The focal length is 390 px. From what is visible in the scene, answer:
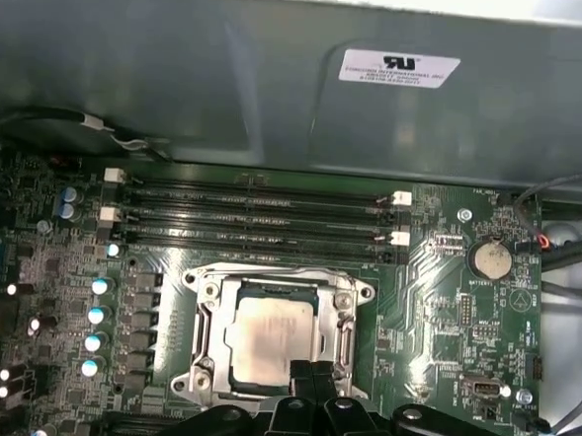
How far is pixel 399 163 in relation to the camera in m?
0.196

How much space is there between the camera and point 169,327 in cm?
20.4

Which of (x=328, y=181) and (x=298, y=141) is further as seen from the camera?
(x=328, y=181)

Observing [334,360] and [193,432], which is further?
[334,360]

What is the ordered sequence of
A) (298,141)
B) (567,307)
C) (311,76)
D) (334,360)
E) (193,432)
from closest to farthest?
(193,432) < (311,76) < (298,141) < (334,360) < (567,307)

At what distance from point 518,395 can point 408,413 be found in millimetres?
136

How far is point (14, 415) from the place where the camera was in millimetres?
189

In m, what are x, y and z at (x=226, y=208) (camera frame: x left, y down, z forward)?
(0.035, -0.005, 0.212)

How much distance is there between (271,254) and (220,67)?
0.369ft

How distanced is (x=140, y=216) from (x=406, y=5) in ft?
0.575

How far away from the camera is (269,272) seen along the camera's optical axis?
206 millimetres

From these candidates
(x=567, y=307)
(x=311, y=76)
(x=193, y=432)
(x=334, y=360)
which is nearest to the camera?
(x=193, y=432)

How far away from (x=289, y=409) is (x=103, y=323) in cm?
13.5

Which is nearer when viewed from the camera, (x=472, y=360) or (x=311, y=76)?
(x=311, y=76)

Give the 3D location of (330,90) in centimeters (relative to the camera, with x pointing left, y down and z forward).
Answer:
(-1.2, -4.0, 12.5)

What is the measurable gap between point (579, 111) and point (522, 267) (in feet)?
0.370

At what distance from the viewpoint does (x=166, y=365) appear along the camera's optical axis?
201 millimetres

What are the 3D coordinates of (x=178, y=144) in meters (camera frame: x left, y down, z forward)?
(0.059, -0.038, 0.204)

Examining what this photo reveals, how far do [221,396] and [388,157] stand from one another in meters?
0.147

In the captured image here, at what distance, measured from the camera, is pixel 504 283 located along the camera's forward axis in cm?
21.3

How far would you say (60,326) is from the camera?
0.202 metres

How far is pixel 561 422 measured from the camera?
0.174 m

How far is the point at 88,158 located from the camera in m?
0.215
